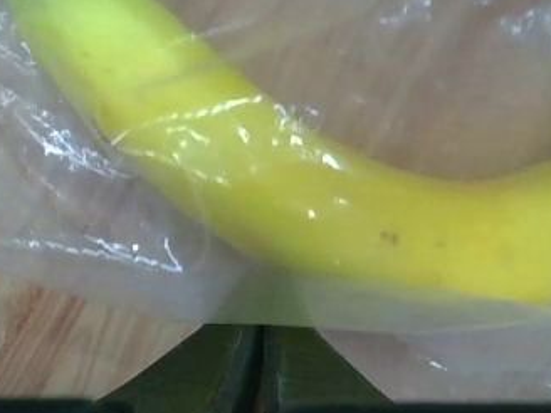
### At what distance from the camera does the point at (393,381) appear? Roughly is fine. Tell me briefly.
Depth: 18 cm.

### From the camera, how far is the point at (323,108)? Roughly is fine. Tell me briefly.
About 16 cm from the camera.

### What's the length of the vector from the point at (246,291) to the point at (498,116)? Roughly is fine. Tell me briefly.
Around 8 cm.

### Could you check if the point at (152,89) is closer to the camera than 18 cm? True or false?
True.

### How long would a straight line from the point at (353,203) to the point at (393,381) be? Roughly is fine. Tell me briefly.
Approximately 6 cm.

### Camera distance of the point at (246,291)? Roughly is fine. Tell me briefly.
13 cm.

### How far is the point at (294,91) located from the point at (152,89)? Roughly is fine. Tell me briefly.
roughly 4 cm

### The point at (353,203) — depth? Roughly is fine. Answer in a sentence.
That's 14 cm.

